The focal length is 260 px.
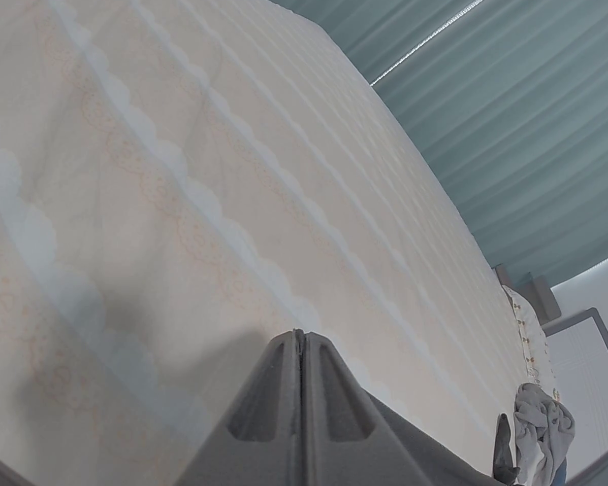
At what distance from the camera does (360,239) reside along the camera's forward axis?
0.249 m

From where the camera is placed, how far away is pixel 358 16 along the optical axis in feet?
3.177

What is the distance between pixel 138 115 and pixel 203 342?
0.412ft

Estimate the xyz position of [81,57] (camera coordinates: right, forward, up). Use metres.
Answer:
(-0.133, 0.101, 0.105)

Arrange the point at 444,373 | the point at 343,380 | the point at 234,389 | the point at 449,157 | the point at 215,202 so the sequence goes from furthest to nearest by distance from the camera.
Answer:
the point at 449,157
the point at 444,373
the point at 215,202
the point at 234,389
the point at 343,380

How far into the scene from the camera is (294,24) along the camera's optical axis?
542mm

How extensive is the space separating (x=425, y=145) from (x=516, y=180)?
54.4 cm

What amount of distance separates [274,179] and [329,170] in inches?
3.73

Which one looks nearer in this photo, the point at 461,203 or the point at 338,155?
the point at 338,155

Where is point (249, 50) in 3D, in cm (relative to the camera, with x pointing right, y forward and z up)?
(-6.7, 26.5, 23.3)

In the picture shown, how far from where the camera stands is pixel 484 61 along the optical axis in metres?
0.890

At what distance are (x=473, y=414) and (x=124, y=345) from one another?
1.283ft

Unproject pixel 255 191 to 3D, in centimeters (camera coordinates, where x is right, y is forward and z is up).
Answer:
(-3.2, 17.0, 3.4)

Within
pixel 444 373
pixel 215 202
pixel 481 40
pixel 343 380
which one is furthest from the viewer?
pixel 481 40

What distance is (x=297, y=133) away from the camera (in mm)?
253

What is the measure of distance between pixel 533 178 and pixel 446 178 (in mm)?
493

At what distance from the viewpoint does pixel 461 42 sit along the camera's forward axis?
0.881m

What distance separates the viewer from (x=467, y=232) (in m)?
0.976

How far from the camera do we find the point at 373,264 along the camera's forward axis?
0.245m

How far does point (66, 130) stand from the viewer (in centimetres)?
8.9

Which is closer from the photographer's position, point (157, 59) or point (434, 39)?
point (157, 59)

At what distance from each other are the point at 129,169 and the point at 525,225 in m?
1.785

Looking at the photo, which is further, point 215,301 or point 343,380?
point 215,301
